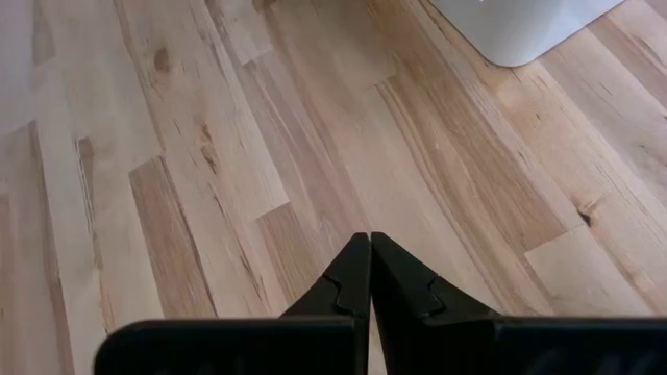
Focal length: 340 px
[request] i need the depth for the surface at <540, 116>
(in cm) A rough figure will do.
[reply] Approximately 25 centimeters.
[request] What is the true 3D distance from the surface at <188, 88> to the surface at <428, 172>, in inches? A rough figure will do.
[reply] 9 inches
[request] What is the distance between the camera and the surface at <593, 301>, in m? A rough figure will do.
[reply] 0.21 meters, roughly.
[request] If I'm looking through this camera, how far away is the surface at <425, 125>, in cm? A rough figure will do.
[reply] 26 centimeters.
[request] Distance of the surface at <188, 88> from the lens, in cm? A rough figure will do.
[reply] About 32 centimeters from the camera.
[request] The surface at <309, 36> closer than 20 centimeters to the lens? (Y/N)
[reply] N
